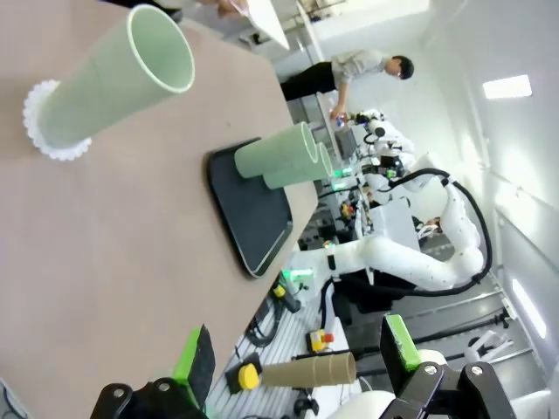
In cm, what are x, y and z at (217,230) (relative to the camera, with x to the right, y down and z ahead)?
(-10.6, 2.6, 53.8)

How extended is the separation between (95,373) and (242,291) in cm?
33.4

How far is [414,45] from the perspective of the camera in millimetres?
4289

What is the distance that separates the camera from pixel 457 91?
3742 mm

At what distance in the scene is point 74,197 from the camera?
28.9 centimetres

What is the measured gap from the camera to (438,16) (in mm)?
3249

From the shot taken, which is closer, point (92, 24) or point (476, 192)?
point (92, 24)

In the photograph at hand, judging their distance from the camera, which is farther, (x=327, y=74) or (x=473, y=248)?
(x=327, y=74)

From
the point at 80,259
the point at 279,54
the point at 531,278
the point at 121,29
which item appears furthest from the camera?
the point at 279,54

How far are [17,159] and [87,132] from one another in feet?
0.256

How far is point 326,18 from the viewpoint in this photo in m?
3.627

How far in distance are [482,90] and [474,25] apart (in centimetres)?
79.9

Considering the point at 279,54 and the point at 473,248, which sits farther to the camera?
the point at 279,54

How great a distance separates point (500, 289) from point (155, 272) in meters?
4.745

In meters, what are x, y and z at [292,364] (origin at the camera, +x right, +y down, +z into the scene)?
(0.036, 0.403, 0.793)

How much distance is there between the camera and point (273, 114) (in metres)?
1.009

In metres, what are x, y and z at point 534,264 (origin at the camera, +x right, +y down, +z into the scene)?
(3.010, 0.591, 2.858)

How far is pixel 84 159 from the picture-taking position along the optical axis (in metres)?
0.309

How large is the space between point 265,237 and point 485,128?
12.704 feet

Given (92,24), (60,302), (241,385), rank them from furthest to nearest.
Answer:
(241,385)
(92,24)
(60,302)

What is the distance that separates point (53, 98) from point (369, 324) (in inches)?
171.55

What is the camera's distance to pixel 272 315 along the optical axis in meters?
0.975

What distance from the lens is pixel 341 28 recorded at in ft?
11.671
